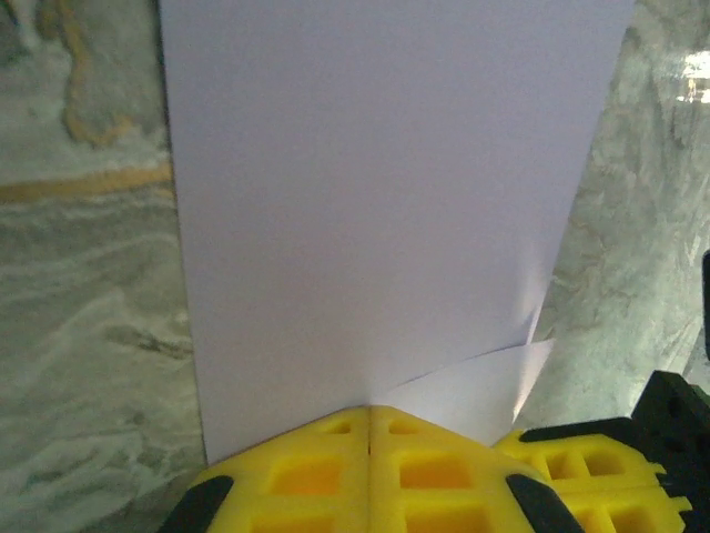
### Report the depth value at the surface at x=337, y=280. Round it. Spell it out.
three inches

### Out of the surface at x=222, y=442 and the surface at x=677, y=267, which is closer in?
the surface at x=222, y=442

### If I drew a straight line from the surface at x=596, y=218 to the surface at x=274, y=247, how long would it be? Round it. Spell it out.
five inches

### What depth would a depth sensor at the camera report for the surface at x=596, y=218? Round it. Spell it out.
six inches

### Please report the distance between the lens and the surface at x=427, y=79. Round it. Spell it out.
three inches

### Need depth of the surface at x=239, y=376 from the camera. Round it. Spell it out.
three inches

